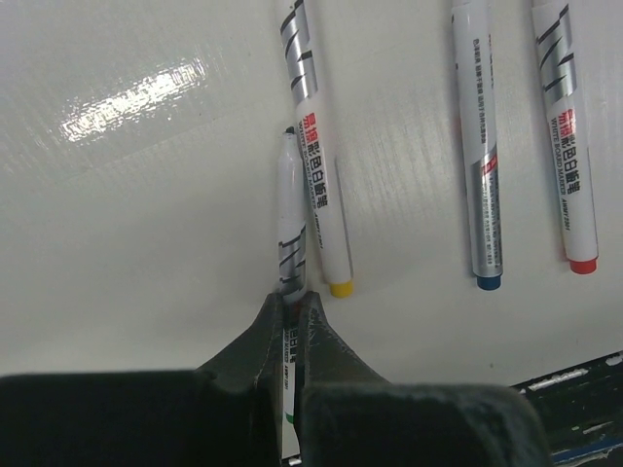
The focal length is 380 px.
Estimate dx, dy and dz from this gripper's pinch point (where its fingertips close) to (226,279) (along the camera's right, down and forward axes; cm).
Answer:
(-2.5, -0.9, -1.0)

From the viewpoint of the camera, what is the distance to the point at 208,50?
0.103 metres

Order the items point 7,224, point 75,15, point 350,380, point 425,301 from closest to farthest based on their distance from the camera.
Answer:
point 350,380, point 75,15, point 7,224, point 425,301

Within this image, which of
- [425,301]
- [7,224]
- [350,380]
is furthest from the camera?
[425,301]

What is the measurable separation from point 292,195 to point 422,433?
3.61 inches

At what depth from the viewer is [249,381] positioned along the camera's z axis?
6.9 centimetres

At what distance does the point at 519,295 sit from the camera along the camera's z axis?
0.499 feet

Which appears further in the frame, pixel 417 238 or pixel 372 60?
pixel 417 238

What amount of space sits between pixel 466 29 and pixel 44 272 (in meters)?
0.155

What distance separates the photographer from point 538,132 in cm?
12.0

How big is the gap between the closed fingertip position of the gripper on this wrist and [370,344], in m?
0.038

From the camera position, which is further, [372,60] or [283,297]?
[283,297]

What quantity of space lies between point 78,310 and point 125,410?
0.130 meters

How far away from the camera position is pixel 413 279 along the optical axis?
5.68 inches

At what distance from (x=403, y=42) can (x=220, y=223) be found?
0.078 meters

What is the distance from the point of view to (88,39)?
99 millimetres

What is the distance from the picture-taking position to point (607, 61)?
4.39 inches

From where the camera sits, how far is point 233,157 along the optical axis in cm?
11.7

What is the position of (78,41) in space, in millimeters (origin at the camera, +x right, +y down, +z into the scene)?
(-63, -52, 99)

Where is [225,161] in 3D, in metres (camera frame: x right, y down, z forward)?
(-0.028, -0.023, 0.117)

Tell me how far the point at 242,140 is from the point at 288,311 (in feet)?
0.187

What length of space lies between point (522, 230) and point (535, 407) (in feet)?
0.323

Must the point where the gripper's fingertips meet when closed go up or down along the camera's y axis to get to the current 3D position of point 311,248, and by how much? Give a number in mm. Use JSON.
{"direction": "up", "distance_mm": 21}

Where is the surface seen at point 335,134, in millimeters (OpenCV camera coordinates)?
(6, -31, 115)

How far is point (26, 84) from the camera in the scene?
0.103m

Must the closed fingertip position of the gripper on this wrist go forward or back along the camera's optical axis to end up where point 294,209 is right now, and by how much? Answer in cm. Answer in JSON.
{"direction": "back", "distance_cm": 3.0}
